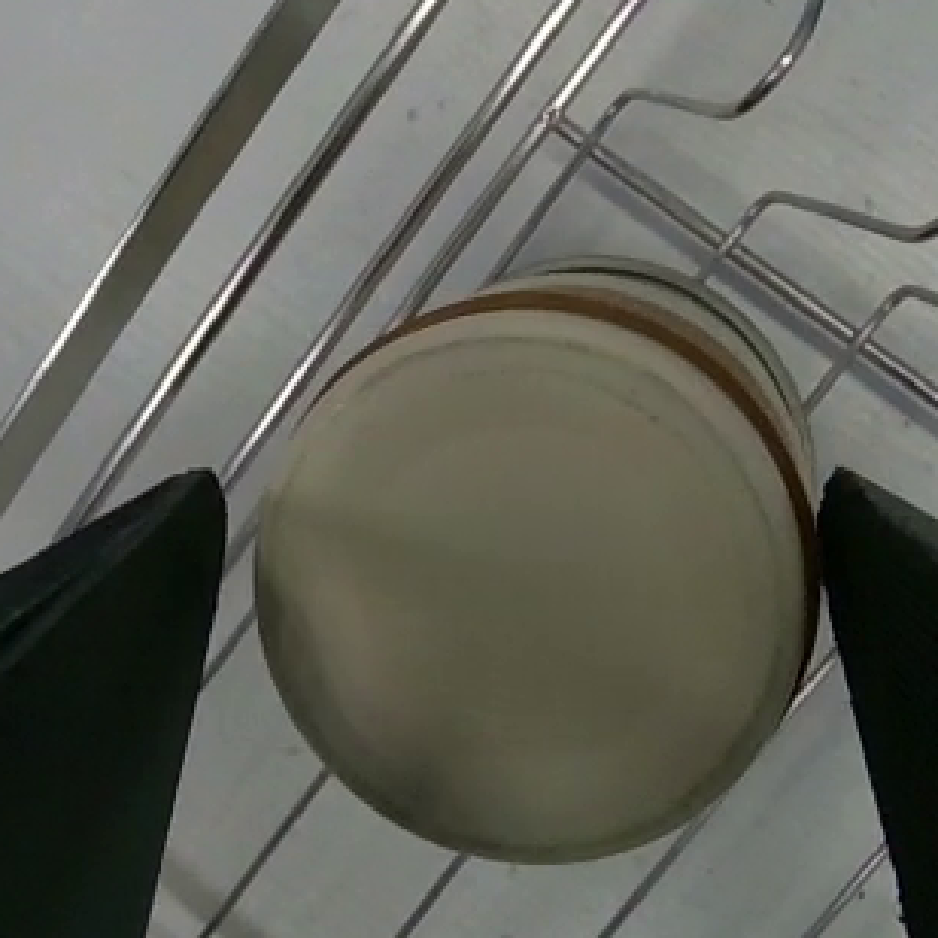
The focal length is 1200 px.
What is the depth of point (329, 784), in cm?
25.6
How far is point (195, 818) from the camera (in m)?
0.261
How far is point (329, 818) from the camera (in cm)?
25.6
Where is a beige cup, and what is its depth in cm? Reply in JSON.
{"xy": [532, 608], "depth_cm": 13.3}
